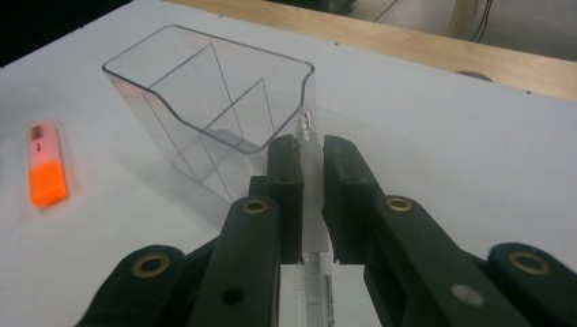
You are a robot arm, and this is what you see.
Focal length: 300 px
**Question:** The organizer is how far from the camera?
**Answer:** 22.6 centimeters

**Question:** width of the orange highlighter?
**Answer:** 2.8 centimeters

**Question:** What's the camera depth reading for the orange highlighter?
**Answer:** 24.4 centimeters

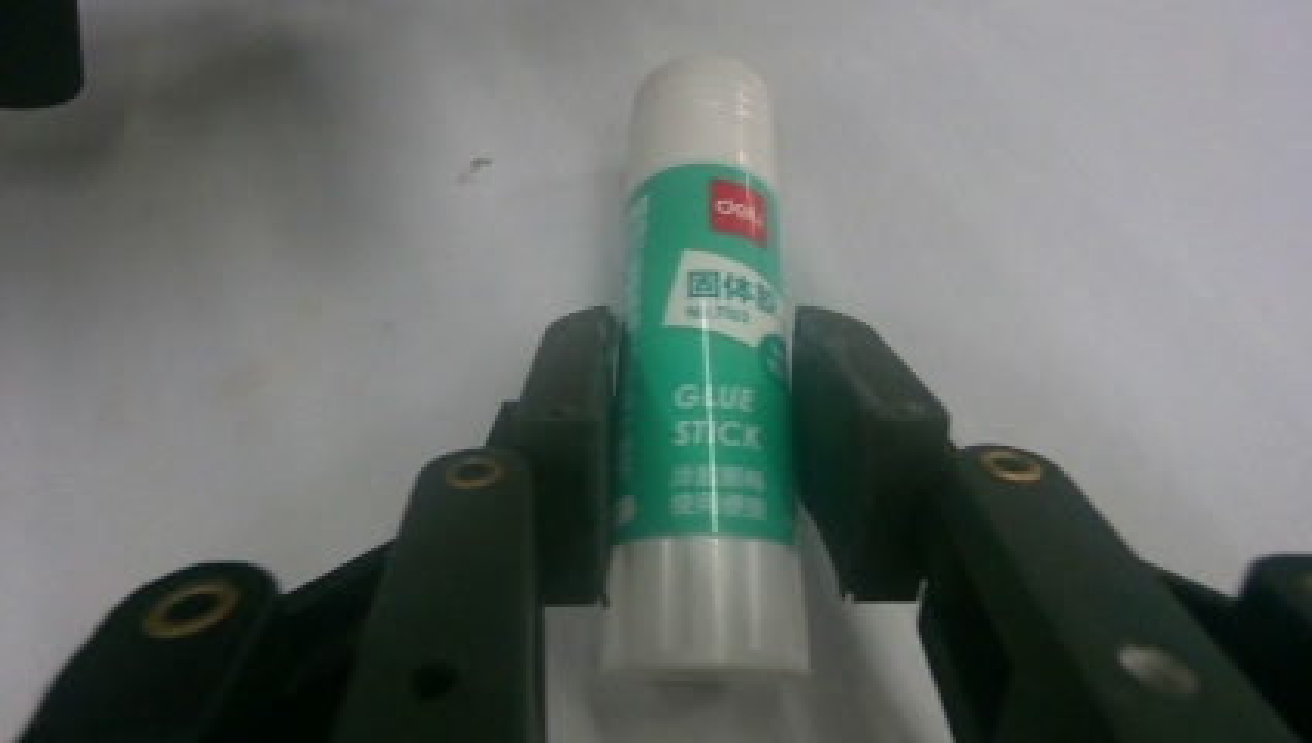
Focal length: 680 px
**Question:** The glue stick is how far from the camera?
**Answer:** 7.0 centimeters

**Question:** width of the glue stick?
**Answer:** 2.1 centimeters

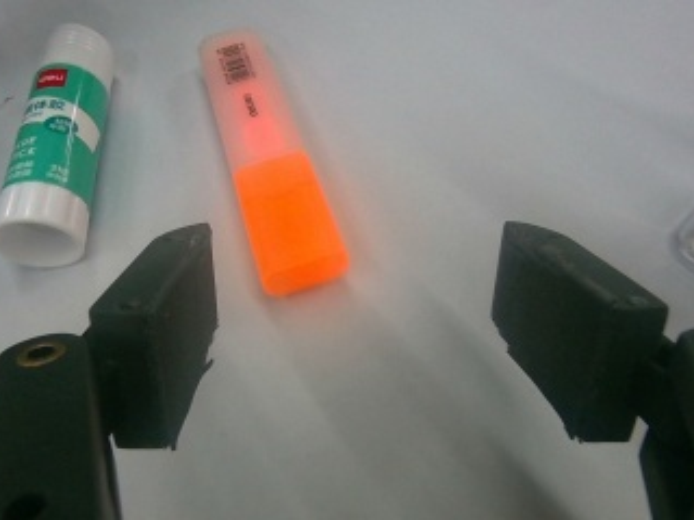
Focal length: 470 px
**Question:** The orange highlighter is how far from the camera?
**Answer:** 12.6 centimeters

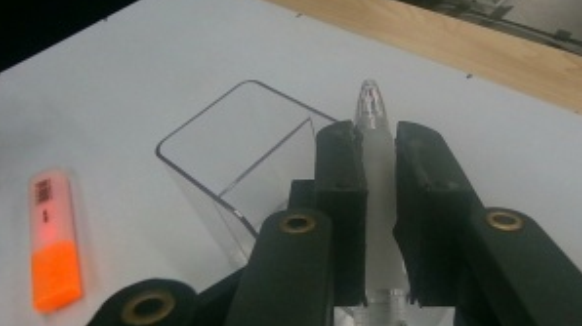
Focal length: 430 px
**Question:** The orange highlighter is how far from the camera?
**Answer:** 25.4 centimeters

